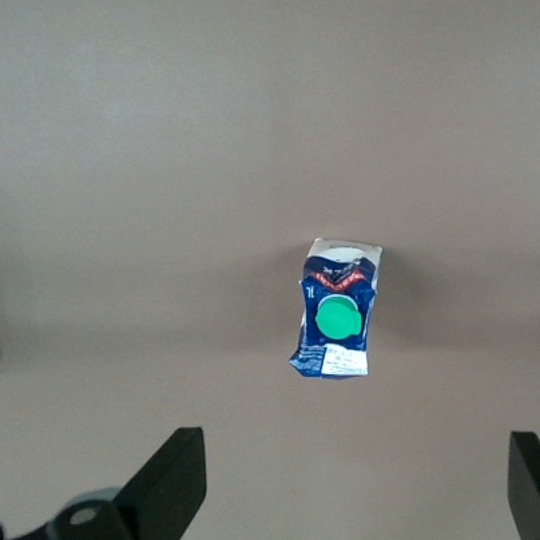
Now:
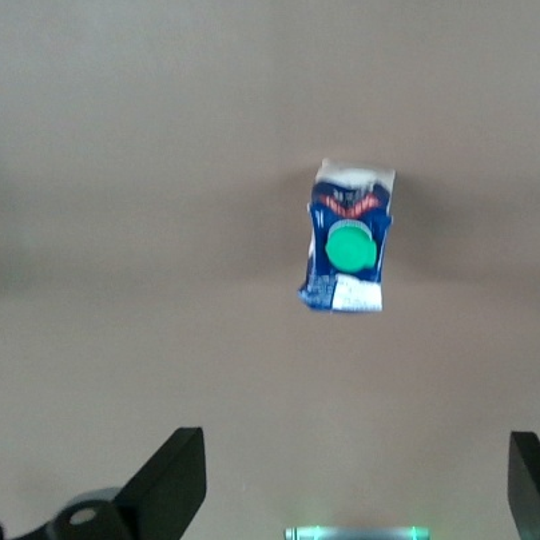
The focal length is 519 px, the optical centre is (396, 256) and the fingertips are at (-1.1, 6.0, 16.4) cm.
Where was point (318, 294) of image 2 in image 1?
[308, 361]
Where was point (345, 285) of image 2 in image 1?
[334, 352]
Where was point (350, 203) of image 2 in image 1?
[338, 278]
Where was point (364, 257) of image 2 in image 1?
[350, 326]
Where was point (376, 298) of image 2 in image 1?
[362, 364]
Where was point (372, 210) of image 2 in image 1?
[358, 283]
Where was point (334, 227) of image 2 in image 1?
[324, 300]
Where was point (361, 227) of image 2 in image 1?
[348, 299]
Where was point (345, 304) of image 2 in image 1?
[333, 369]
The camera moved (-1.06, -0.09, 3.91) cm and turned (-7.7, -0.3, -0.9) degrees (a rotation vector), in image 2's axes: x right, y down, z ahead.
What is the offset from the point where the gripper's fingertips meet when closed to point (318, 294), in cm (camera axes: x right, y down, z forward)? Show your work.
Same point in image 1: (308, 361)
Lens distortion: small
Without the rotation = (308, 361) rotated by (7.7, 0.3, 0.9) degrees = (311, 289)
Disparity in x = 311 − 318 = -7 px, too small to triangulate
Estimated depth ≈ 37.0 cm
Right of the camera = (x − centre x) × depth / focal length = (318 − 396) × 37.0 / 519 = -5.6 cm
Down from the camera = (y − centre y) × depth / focal length = (294 − 256) × 37.0 / 519 = 2.7 cm
From the fingertips = (right, down, depth) − fingertips = (-5.6, 2.7, 37.0) − (-1.1, 6.0, 16.4) = (-4.5, -3.3, 20.6) cm
Between the fingers? no
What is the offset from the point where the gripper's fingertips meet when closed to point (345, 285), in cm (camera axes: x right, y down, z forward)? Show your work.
Same point in image 1: (334, 352)
Lens distortion: small
Without the rotation = (334, 352) rotated by (7.7, 0.3, 0.9) degrees = (337, 280)
Disparity in x = 337 − 345 = -8 px, too small to triangulate
Estimated depth ≈ 37.0 cm
Right of the camera = (x − centre x) × depth / focal length = (345 − 396) × 37.0 / 519 = -3.6 cm
Down from the camera = (y − centre y) × depth / focal length = (285 − 256) × 37.0 / 519 = 2.1 cm
From the fingertips = (right, down, depth) − fingertips = (-3.6, 2.1, 37.0) − (-1.1, 6.0, 16.4) = (-2.5, -3.9, 20.6) cm
Between the fingers? no
